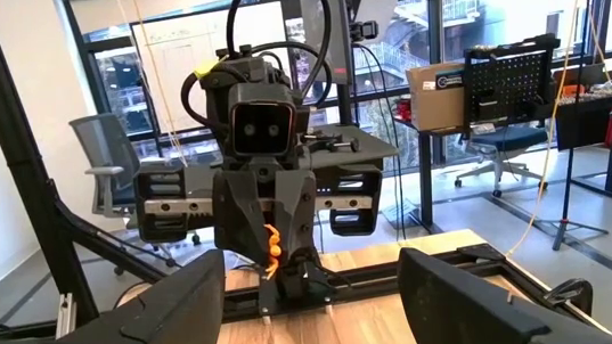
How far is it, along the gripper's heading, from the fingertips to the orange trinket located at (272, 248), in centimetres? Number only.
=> 10
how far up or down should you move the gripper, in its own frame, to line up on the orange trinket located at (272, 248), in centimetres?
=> down: 5
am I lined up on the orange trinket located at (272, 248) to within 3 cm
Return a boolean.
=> False
